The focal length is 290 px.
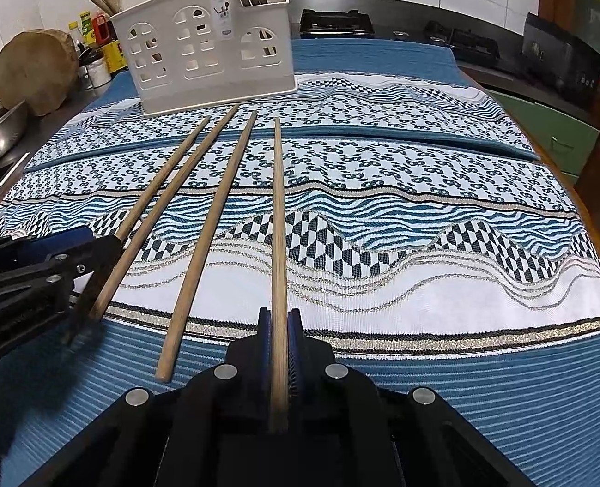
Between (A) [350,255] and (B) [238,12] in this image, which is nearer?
(A) [350,255]

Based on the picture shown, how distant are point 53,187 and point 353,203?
0.311m

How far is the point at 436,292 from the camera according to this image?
5.30 inches

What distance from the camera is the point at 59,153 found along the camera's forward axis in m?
0.266

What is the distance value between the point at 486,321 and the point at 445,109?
23.9cm

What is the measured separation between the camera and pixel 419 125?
0.747 feet

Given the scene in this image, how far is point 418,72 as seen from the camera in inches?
13.13

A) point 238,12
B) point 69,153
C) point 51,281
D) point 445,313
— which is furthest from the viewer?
point 69,153

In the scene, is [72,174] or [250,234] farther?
[72,174]

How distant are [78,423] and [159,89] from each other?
1.077 feet

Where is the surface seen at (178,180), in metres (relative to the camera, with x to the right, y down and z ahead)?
(-0.089, -0.047, 0.193)

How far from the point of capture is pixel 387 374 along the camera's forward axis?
11.3 centimetres

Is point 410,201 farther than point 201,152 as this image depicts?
No

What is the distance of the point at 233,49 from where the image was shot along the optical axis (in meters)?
0.237

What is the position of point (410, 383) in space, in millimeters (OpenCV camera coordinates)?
(50, 61, 109)

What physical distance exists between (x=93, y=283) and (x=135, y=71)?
0.826 ft

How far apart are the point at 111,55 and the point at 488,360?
0.986 m

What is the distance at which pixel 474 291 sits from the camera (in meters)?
0.133

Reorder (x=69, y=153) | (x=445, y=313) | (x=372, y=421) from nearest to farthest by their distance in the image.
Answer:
(x=372, y=421) < (x=445, y=313) < (x=69, y=153)

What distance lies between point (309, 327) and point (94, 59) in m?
0.898

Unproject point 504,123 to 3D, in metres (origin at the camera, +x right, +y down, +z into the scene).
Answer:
(0.232, -0.132, 0.237)

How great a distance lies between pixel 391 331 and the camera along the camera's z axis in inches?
4.91

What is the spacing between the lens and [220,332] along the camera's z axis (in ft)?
0.422
